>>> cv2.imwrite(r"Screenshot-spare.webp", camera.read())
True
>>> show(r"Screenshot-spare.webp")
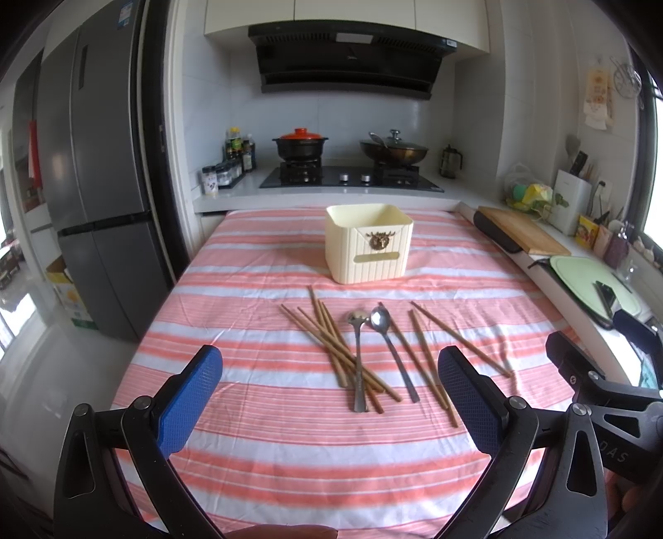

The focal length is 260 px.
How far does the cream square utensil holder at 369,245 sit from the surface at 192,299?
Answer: 14.4 inches
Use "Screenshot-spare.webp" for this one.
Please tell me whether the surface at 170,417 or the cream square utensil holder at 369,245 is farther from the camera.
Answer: the cream square utensil holder at 369,245
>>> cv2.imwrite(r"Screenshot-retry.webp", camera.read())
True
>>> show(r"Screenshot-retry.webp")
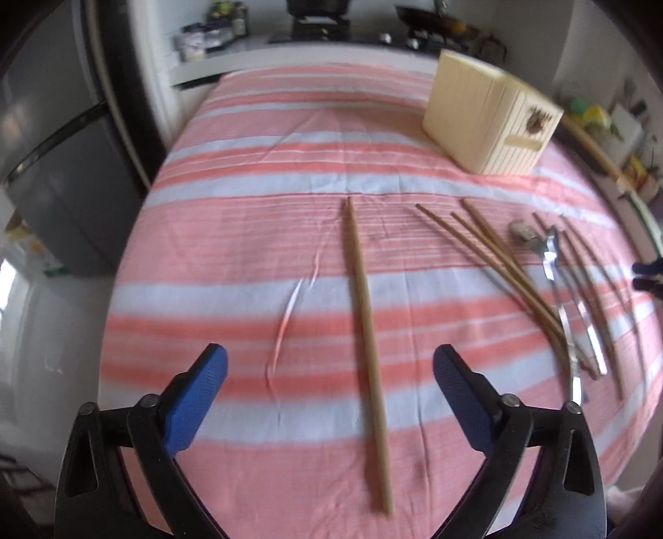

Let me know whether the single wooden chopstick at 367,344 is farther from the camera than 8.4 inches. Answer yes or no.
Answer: no
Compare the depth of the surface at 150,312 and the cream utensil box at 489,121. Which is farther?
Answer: the cream utensil box at 489,121
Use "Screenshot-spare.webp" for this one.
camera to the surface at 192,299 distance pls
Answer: 18.2 inches
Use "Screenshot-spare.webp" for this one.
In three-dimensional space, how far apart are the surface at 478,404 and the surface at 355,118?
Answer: 56.3 inches
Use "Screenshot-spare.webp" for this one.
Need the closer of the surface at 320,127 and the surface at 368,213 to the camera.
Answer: the surface at 368,213
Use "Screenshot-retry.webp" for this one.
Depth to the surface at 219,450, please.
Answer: 4.4 inches
